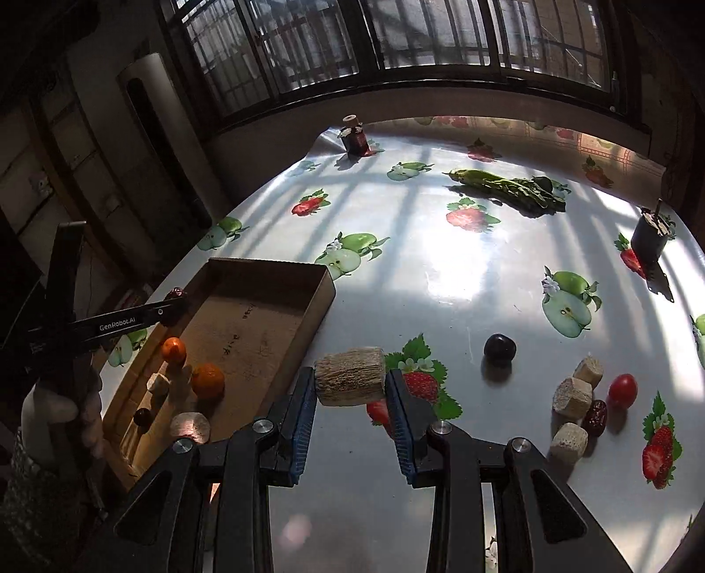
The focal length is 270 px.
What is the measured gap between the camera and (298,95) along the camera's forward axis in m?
1.207

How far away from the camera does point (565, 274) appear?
0.741ft

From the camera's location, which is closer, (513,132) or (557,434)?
(557,434)

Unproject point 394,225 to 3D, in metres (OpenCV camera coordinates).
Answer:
(0.061, -0.105, 0.344)

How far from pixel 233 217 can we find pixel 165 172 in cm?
166.5

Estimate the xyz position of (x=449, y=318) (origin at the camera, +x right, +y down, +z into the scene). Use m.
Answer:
(0.092, 0.012, 0.234)

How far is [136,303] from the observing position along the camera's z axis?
3.254 feet

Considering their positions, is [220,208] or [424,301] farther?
[220,208]

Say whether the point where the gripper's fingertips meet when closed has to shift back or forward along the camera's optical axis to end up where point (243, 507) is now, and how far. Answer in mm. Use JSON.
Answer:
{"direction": "back", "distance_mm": 84}

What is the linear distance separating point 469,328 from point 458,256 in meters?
0.095

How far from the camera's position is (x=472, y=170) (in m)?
0.347

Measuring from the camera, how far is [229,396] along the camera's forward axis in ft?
0.761

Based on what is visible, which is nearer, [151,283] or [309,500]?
[309,500]

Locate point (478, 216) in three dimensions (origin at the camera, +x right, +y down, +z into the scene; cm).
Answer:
(17.4, -11.7, 31.8)

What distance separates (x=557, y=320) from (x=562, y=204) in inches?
8.94

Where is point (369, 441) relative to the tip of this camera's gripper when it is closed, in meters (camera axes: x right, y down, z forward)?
(0.015, 0.066, 0.054)

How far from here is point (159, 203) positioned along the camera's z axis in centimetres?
151.5

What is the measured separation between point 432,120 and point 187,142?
67.14 inches

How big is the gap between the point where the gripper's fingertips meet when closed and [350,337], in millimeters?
120

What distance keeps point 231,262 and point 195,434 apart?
214mm

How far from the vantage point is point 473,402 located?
0.181 meters

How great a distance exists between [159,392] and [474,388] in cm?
32.0

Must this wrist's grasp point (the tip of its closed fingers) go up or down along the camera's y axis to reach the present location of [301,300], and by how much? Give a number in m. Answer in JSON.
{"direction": "up", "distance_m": 0.040}

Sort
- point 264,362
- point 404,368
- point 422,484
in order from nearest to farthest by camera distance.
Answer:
point 422,484 → point 404,368 → point 264,362

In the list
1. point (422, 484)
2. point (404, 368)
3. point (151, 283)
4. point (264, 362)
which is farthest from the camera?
point (151, 283)

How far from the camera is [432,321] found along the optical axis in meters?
0.237

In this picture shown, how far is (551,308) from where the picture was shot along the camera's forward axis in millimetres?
207
